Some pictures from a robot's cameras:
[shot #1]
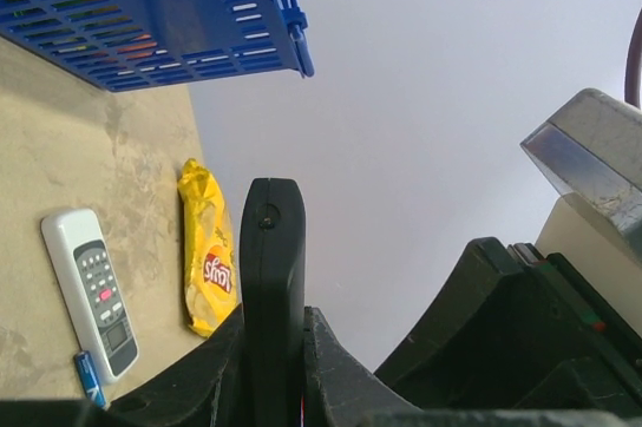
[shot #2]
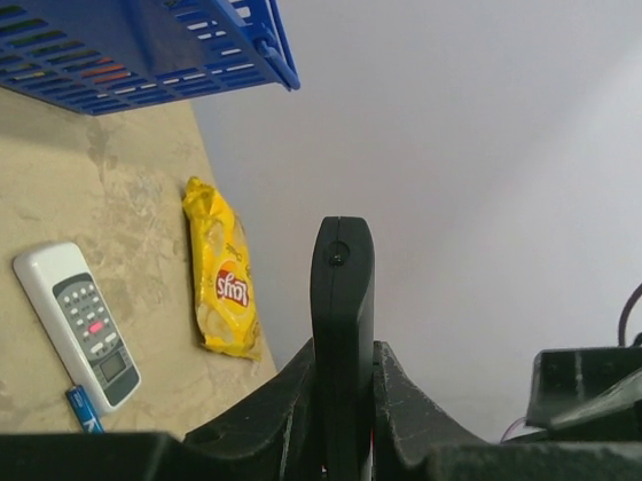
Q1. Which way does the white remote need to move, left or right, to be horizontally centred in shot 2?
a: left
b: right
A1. b

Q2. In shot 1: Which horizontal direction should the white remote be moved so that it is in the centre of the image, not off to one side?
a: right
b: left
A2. a

